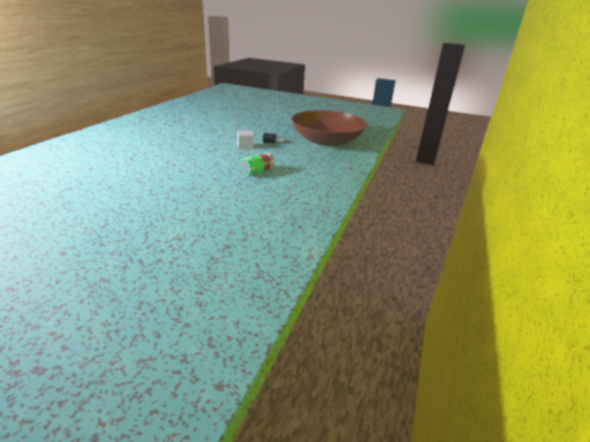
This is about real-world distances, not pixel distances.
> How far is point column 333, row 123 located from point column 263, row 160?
about 13.0 inches
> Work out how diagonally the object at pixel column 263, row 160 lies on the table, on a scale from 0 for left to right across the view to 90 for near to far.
about 40 degrees
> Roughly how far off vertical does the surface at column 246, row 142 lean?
about 0 degrees
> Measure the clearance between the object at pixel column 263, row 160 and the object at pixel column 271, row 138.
about 5.2 inches
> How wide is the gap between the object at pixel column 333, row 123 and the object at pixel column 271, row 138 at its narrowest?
about 1.4 inches
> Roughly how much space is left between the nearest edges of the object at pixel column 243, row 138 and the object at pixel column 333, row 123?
about 3.9 inches
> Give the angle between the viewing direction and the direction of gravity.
about 59 degrees
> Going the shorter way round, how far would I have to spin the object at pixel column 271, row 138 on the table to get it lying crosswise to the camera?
about 4 degrees
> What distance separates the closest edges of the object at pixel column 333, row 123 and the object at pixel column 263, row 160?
about 5.4 inches
